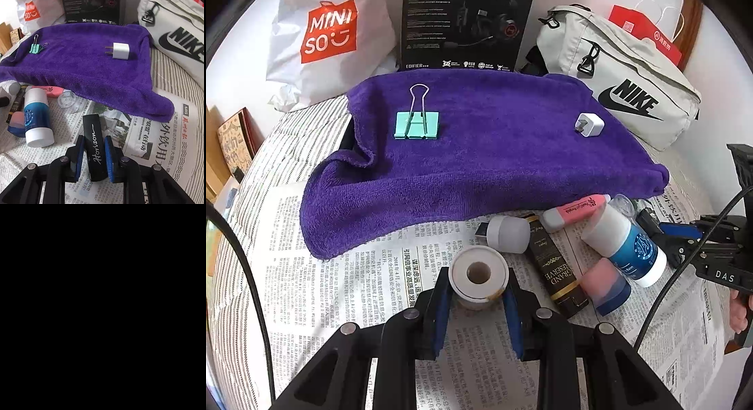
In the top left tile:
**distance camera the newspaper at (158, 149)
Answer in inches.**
About 4.5 in.

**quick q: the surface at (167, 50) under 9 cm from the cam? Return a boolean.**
False

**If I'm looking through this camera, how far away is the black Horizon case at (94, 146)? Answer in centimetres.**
About 10.7 cm.

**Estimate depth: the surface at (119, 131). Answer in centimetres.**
About 12.9 cm.

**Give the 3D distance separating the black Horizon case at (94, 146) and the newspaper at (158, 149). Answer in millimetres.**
About 83 mm.

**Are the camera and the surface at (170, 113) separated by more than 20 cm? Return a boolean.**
False

